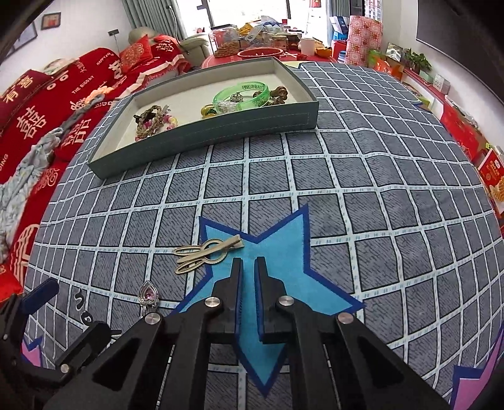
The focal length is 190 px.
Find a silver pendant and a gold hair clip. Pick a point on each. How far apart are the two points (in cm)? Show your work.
Silver pendant: at (147, 294), depth ≈ 12.7 cm
Gold hair clip: at (193, 255), depth ≈ 13.8 cm
Offset in the image plane ≈ 4.8 cm
Depth offset = 13.8 - 12.7 = 1.1 cm
Distance = √(offset in the image plane² + depth offset²) = √(4.8² + 1.1²) = 4.9 cm
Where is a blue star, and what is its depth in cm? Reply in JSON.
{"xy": [284, 245], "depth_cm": 13.4}
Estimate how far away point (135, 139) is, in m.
0.225
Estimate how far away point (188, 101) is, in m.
0.272
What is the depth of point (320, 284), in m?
0.116
